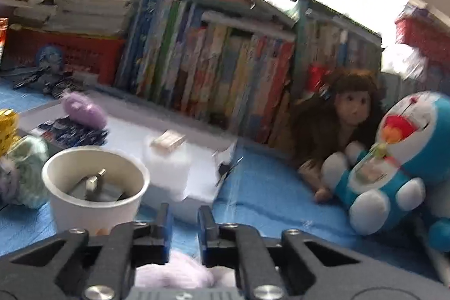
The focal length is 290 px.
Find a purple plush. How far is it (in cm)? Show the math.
Position in the image: (81, 109)
Endpoints: (76, 122), (92, 100)
Apparent span = √((92 − 76)² + (122 − 100)²) = 27 px
Physical span ≈ 3.8 cm
Depth = focal length × physical span ÷ apparent span = 290 × 3.8 ÷ 27 = 40.8 cm
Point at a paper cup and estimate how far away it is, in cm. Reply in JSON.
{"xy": [73, 164], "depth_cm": 21.7}
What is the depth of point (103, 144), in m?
0.40
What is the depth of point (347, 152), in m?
0.45
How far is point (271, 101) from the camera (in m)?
0.59
